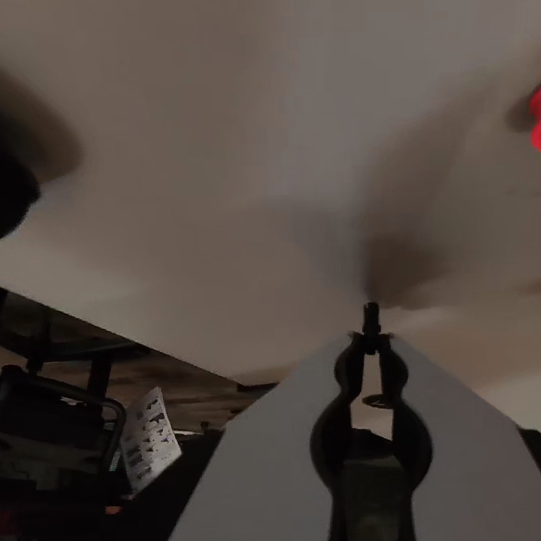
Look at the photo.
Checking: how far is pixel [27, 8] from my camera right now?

8.9 centimetres or so.

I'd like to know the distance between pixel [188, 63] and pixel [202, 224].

~4.5 centimetres

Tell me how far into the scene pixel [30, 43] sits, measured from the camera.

Maybe 9.5 centimetres.

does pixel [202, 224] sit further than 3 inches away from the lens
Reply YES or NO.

YES

